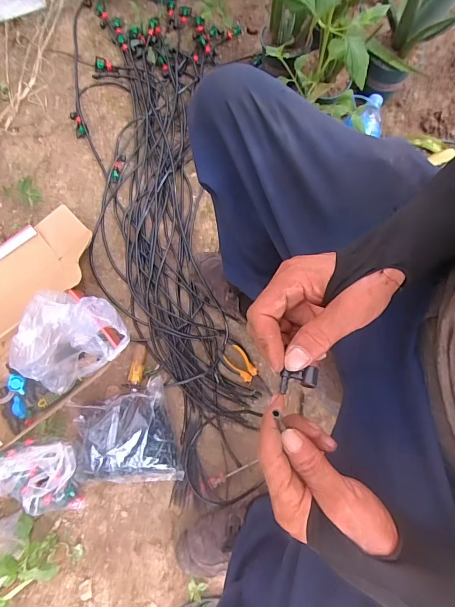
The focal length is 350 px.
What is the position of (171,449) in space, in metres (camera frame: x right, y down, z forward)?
(-0.110, 0.285, 0.721)

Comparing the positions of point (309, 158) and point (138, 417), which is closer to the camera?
point (309, 158)

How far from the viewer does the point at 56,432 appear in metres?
0.739

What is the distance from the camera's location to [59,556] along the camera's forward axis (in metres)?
0.716

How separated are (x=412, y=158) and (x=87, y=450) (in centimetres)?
71.1

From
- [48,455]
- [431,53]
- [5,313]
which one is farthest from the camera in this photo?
[431,53]

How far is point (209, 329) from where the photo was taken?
775mm

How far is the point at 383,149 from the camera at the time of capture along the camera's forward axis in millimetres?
370

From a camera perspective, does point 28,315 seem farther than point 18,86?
No

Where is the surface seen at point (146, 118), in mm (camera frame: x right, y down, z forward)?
(-202, -463, 857)

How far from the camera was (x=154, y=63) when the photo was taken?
2.914 feet

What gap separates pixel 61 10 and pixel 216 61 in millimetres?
471

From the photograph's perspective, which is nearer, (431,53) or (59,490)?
(59,490)

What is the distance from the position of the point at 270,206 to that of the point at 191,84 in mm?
676

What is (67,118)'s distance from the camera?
0.869 meters

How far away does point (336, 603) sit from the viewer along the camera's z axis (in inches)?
11.19

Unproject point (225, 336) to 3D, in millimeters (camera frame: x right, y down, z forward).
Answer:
(-4, 69, 782)

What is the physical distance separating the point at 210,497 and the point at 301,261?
61.2cm

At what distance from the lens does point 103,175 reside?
84.9cm

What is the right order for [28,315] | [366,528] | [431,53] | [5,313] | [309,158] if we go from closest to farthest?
[366,528] → [309,158] → [28,315] → [5,313] → [431,53]

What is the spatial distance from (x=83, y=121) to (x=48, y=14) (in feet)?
1.208

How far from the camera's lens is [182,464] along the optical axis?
73.8cm

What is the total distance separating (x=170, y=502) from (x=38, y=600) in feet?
0.992
